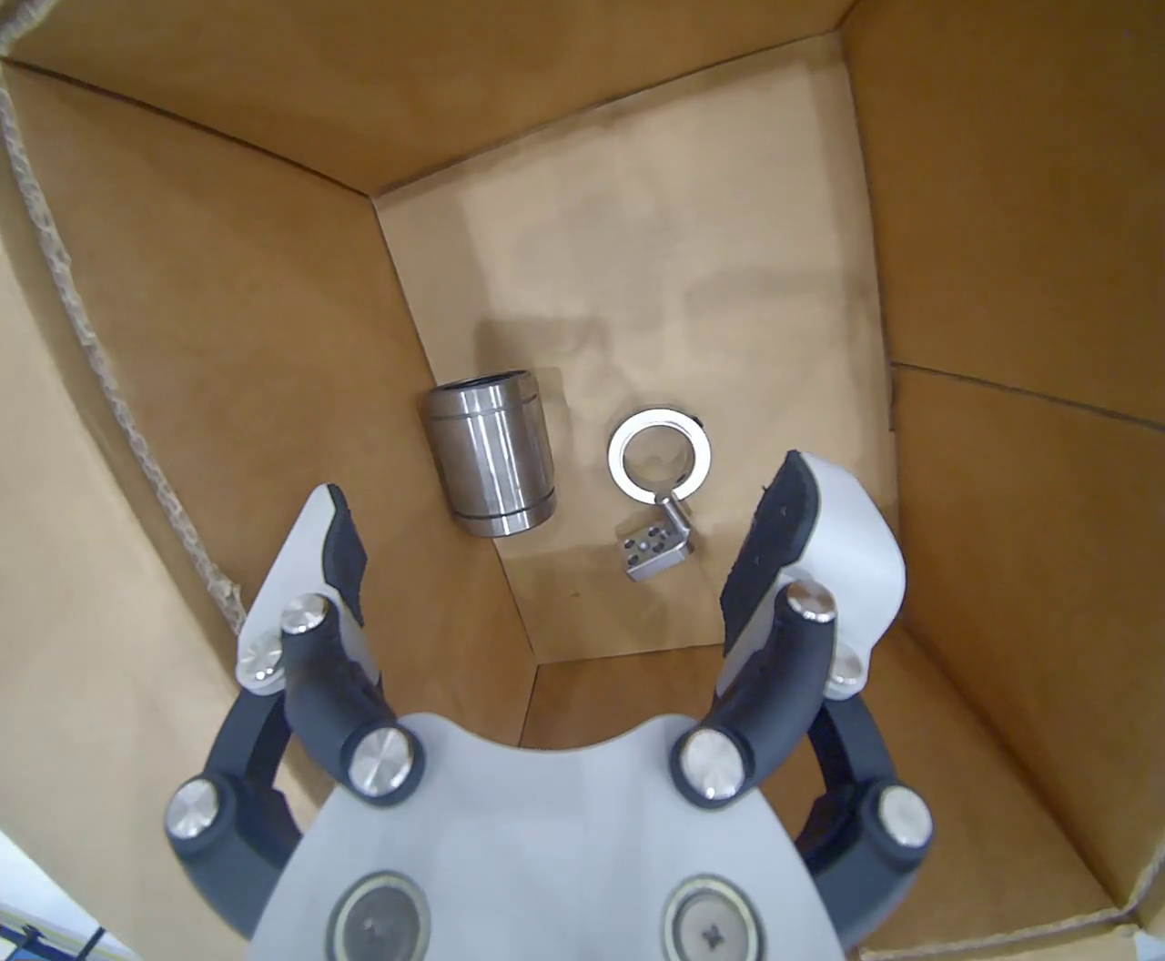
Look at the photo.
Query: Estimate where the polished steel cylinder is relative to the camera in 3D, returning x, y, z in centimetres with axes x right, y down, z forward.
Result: (-3.2, -0.2, 18.8)
